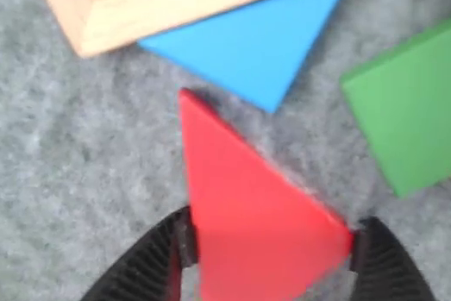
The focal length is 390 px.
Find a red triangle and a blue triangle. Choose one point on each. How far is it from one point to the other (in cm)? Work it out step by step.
Red triangle: pixel (269, 241), depth ≈ 11.5 cm
Blue triangle: pixel (249, 49), depth ≈ 8.7 cm
Difference across the image ≈ 4.9 cm
Depth difference = 11.5 − 8.7 = 2.8 cm
Straight-line distance = √(difference across the image² + depth difference²) = √(4.9² + 2.8²) = 5.6 cm
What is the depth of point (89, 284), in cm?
13.6
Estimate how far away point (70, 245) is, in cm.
12.8
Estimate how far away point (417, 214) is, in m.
0.119
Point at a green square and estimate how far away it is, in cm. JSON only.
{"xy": [439, 103], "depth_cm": 9.3}
